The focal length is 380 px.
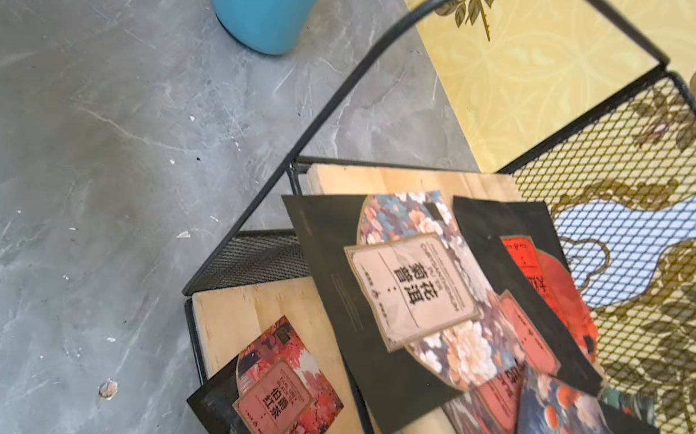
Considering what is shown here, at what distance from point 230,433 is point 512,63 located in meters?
0.573

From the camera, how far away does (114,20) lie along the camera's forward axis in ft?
1.097

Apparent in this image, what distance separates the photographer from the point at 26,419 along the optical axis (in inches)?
7.08

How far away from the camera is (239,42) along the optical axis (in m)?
0.417

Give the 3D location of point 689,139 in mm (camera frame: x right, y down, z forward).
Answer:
(362, -74, 466)

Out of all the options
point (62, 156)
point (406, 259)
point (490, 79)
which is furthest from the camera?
point (490, 79)

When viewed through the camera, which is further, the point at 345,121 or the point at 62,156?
the point at 345,121

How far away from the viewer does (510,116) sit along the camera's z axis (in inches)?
23.34

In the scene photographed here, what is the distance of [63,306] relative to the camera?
21.5 centimetres

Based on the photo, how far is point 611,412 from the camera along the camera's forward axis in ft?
0.596

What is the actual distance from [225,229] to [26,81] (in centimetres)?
16.9

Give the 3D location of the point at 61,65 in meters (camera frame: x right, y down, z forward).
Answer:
(-0.219, -0.107, 0.287)

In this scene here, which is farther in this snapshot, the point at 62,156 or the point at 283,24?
the point at 283,24

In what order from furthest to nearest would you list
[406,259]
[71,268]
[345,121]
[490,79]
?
[490,79], [345,121], [71,268], [406,259]

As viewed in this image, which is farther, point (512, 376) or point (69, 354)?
point (69, 354)

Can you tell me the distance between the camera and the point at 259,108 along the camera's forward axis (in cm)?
39.1

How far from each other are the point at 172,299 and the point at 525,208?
22.9 cm

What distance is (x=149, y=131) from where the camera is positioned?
0.306 metres

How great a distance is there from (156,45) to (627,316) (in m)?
0.592

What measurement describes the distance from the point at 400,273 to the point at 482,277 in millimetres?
48

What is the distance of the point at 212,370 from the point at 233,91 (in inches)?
9.93

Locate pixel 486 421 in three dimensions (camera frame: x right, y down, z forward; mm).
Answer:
(51, 71, 141)

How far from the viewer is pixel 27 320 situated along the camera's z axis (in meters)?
0.201
